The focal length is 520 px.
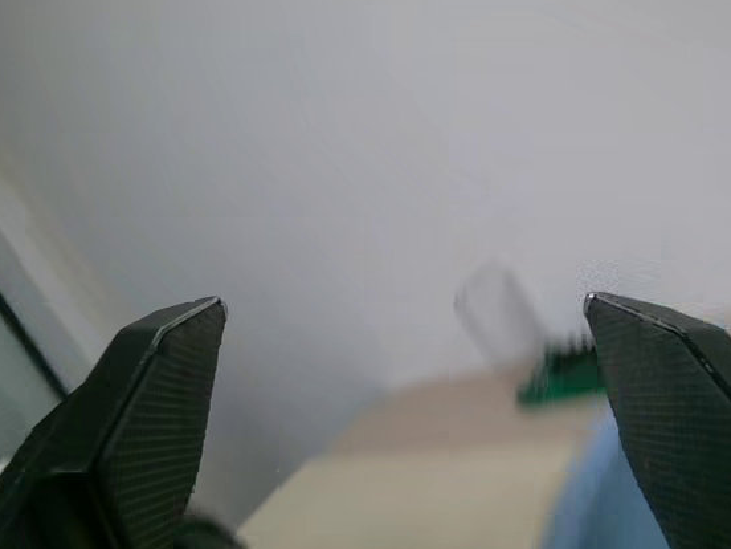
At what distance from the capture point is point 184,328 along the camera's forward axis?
7.9 centimetres

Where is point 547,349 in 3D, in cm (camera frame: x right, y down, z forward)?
(23.3, 9.5, 66.9)

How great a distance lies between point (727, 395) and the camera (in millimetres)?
64

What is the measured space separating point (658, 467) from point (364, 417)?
0.823 metres

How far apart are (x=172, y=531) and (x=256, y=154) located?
0.844 meters

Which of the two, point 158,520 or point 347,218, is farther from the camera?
point 347,218

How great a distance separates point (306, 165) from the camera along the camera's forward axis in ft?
2.681

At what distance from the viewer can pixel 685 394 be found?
0.072m

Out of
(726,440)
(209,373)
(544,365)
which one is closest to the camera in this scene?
(726,440)

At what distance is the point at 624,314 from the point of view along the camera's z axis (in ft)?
0.292

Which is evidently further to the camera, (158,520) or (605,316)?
(605,316)

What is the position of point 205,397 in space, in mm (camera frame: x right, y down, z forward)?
(-28, 21, 89)

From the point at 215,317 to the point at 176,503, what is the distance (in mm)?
36

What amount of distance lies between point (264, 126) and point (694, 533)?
2.735ft

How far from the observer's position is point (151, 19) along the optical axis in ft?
2.829

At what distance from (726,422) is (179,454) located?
72 millimetres

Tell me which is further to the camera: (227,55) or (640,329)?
(227,55)

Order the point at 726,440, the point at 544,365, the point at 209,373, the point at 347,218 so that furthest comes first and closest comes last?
the point at 347,218 > the point at 544,365 > the point at 209,373 > the point at 726,440

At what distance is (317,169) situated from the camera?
2.658 ft

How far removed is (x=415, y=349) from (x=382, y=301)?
9.3cm

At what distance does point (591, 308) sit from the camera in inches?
4.06

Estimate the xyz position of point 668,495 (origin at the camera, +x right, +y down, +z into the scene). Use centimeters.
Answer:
(4.5, 3.3, 7.7)

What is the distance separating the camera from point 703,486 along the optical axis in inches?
2.70
